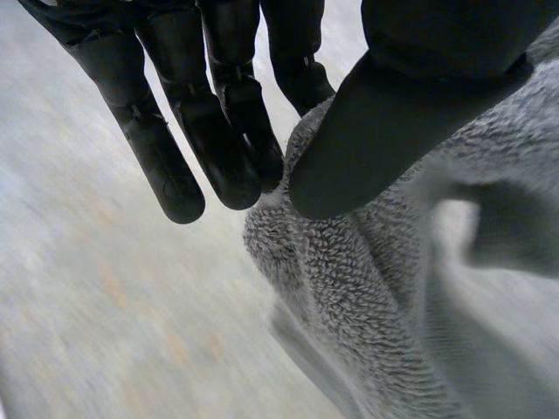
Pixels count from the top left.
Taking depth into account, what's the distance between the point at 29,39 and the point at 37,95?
The estimated distance from the point at 37,95 to the point at 29,39 is 14.3cm.
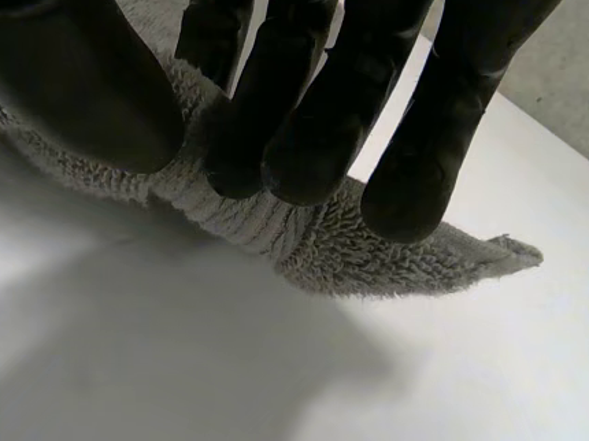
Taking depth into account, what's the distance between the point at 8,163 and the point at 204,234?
The estimated distance from the point at 204,234 to the point at 8,163 is 7.3cm.
